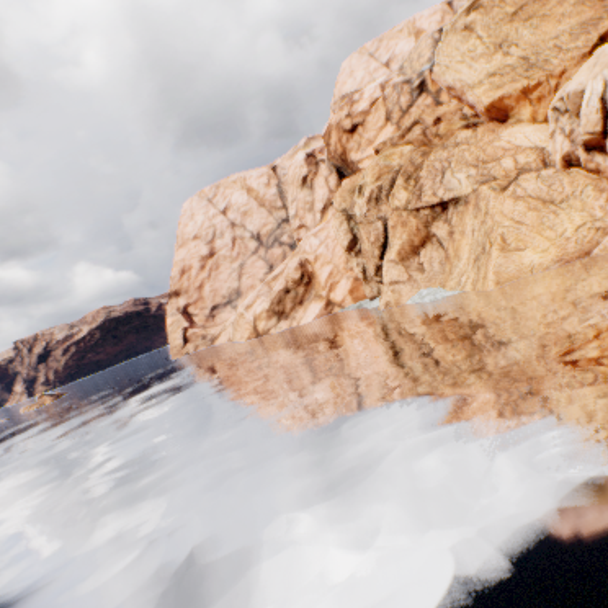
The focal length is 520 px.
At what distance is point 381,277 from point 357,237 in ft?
17.3

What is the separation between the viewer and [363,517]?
42.5ft

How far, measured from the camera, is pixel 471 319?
104 ft

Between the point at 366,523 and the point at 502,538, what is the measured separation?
140 inches

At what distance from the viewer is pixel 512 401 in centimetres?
1698

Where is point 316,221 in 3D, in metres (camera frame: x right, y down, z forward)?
(1.83, -11.76, 78.95)

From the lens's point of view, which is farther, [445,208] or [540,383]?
[445,208]

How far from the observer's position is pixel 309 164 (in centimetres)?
8120

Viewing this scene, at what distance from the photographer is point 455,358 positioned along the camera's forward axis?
24577 millimetres

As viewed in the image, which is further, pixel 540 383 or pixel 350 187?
pixel 350 187

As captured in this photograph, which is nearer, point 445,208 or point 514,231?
point 514,231

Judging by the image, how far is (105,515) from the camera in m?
20.5

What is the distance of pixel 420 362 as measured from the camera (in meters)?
26.3

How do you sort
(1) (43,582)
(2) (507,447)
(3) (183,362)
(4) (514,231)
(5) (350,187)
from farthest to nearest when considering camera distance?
(3) (183,362)
(5) (350,187)
(4) (514,231)
(1) (43,582)
(2) (507,447)

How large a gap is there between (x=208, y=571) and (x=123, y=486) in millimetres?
12251

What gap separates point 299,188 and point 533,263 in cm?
4754

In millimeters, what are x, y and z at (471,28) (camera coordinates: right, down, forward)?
(15748, -25479, 51842)

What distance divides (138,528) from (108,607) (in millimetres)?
4717

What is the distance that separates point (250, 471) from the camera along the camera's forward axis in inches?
765

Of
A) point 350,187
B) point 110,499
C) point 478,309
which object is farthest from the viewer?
point 350,187

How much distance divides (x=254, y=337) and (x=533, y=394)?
56.4 m

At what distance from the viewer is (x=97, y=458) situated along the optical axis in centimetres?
3201

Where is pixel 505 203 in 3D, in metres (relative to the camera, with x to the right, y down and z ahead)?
(16.83, -8.13, 44.48)
